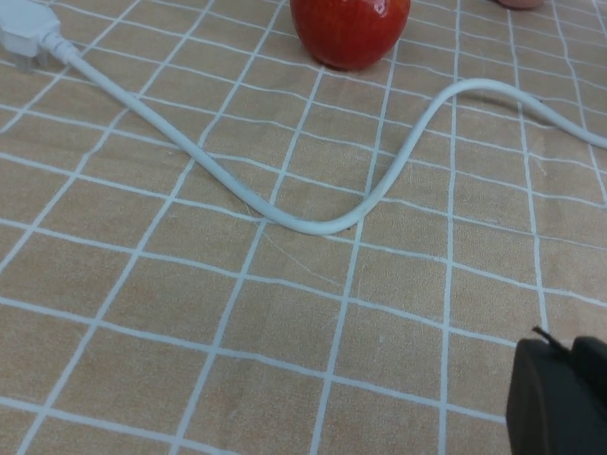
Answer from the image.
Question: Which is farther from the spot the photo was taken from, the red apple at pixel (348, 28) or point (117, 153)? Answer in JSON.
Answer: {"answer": "red apple at pixel (348, 28)"}

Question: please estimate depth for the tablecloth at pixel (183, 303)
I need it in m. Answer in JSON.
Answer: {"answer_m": 0.230}

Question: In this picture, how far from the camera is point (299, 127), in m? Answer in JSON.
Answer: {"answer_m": 0.330}

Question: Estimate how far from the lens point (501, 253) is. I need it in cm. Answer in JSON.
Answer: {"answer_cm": 28.8}

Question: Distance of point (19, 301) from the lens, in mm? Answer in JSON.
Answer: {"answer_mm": 219}

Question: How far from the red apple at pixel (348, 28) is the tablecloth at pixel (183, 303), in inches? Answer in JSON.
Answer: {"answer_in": 8.3}

